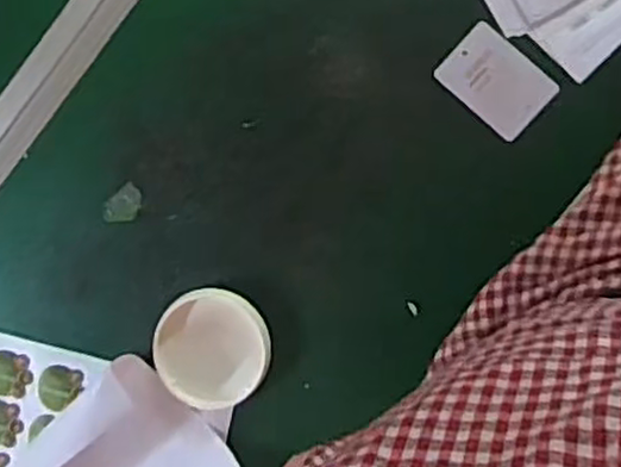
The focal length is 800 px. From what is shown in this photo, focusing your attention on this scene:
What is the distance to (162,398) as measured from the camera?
1.883 ft

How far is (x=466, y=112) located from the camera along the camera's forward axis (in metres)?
0.536

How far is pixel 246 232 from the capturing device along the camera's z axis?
564 millimetres

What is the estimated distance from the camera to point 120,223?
568 mm

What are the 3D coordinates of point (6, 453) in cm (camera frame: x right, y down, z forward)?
(-21.9, 15.5, 59.4)

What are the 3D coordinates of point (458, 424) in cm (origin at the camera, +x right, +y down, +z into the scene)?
(6.0, 7.6, 33.9)

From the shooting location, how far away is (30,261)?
0.574m

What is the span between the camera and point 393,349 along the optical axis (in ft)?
1.848

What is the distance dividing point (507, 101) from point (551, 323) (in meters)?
0.186

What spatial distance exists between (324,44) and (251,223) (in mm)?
134

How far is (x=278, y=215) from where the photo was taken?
1.843 ft

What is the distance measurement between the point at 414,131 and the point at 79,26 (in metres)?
0.250

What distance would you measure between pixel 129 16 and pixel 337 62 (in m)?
0.154

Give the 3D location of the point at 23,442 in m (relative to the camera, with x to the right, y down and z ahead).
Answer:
(-0.207, 0.147, 0.595)

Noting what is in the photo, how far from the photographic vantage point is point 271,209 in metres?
0.561

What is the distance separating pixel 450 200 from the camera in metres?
0.548

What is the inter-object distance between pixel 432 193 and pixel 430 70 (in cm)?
8.4

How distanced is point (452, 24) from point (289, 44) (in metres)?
0.112
